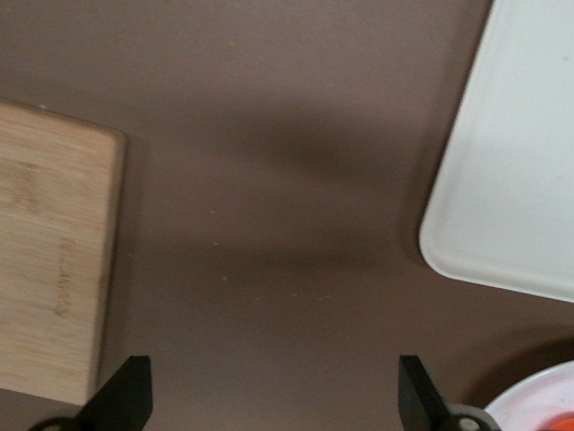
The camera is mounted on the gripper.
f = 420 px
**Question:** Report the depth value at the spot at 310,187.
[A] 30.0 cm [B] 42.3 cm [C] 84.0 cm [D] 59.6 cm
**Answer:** A

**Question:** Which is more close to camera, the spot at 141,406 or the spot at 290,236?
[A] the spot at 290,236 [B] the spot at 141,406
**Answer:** B

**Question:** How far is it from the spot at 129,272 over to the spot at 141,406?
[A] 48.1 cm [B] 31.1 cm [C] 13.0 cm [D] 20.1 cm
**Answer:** D

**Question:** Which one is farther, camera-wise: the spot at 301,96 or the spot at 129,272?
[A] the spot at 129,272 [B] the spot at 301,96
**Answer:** A

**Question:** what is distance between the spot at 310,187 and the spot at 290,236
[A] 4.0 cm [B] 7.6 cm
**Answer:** A

